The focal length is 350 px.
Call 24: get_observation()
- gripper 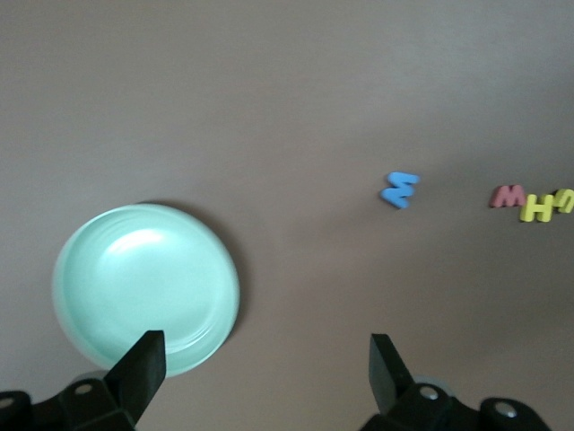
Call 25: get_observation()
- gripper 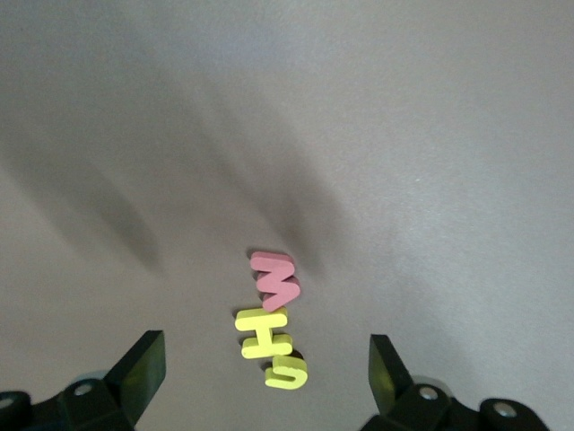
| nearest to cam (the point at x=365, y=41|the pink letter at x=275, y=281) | the point at x=365, y=41 |
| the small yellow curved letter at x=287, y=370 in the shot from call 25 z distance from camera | 21.1 cm |
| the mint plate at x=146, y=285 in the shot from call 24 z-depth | 40.3 cm |
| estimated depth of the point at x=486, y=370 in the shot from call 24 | 43.3 cm |
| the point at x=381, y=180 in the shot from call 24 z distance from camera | 39.2 cm |
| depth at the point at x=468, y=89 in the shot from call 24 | 37.6 cm |
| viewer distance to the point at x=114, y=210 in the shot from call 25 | 19.4 cm |
